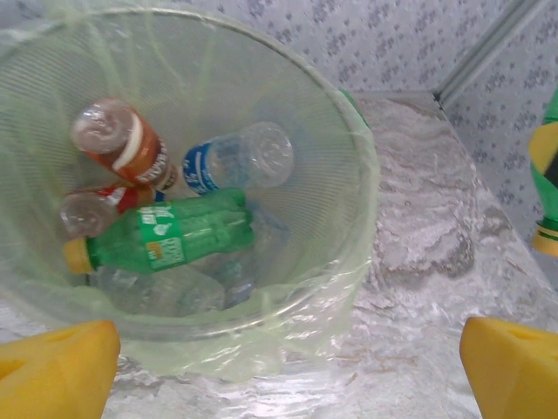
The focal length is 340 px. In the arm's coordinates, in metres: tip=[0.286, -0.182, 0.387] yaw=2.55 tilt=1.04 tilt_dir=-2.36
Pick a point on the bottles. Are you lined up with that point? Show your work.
Bottles: at (175, 239)
Where the gripper would land if lowered vertically: (191, 402)
Gap right in the image ≈ -0.041 m
Gap up in the image ≈ 0.113 m
Image right, in the arm's axes = (cos(yaw), sin(yaw)) = (cos(2.55), sin(2.55)) = (-0.830, 0.558)
Image up, in the arm's axes = (-sin(yaw), cos(yaw)) = (-0.558, -0.830)
Move = gap right × image right + gap up × image up = -0.041 × (-0.830, 0.558) + 0.113 × (-0.558, -0.830) = (-0.029, -0.117) m
New position = tip + move = (0.286, -0.182) + (-0.029, -0.117) = (0.257, -0.299) m
Distance to move = √((-0.029)² + (-0.117)²) = 0.121 m
Lined up (within 0.02 m)? 0.121 ≥ 0.02, so no
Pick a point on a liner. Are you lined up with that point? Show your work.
Liner: at (287, 336)
Where the gripper would land if lowered vertically: (191, 402)
Gap right in the image ≈ 0.028 m
Gap up in the image ≈ 0.020 m
Image right, in the arm's axes = (cos(yaw), sin(yaw)) = (cos(2.55), sin(2.55)) = (-0.830, 0.558)
Image up, in the arm's axes = (-sin(yaw), cos(yaw)) = (-0.558, -0.830)
Move = gap right × image right + gap up × image up = 0.028 × (-0.830, 0.558) + 0.020 × (-0.558, -0.830) = (-0.034, -0.001) m
New position = tip + move = (0.286, -0.182) + (-0.034, -0.001) = (0.252, -0.183) m
Distance to move = √((-0.034)² + (-0.001)²) = 0.034 m
Lined up (within 0.02 m)? 0.034 ≥ 0.02, so no
